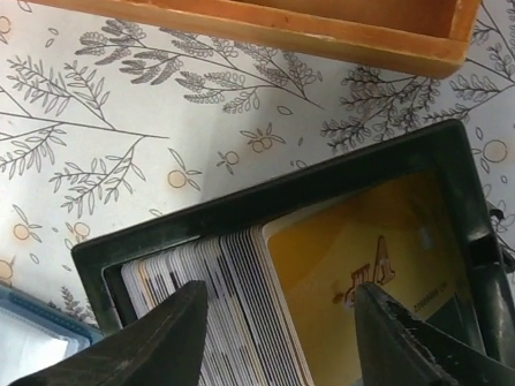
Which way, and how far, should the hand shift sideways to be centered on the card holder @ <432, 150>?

right by 0.039m

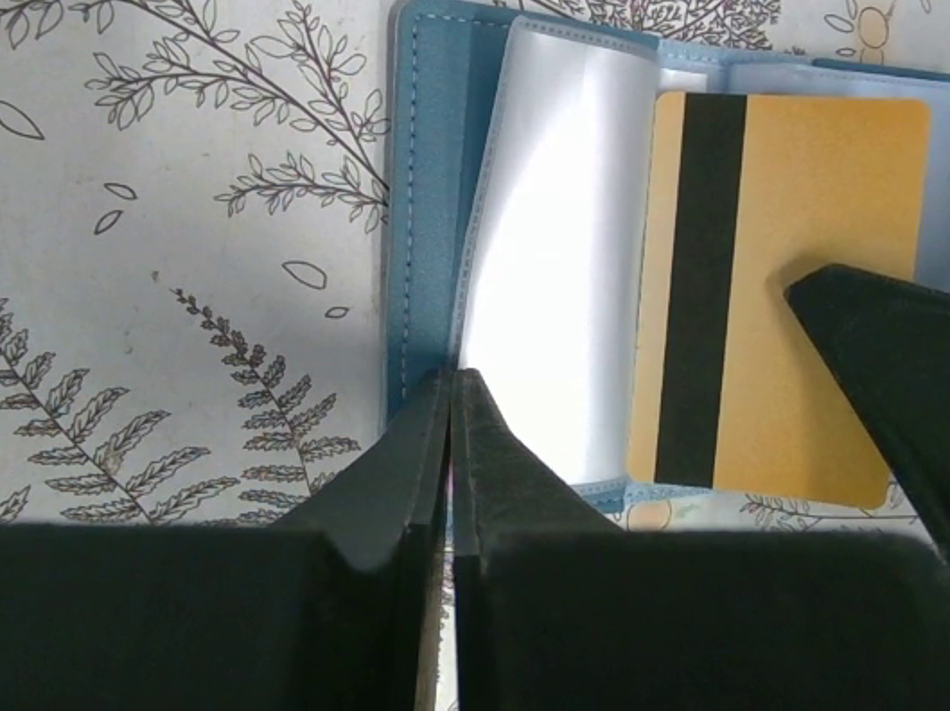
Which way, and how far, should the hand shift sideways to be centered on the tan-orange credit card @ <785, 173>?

right by 0.068m

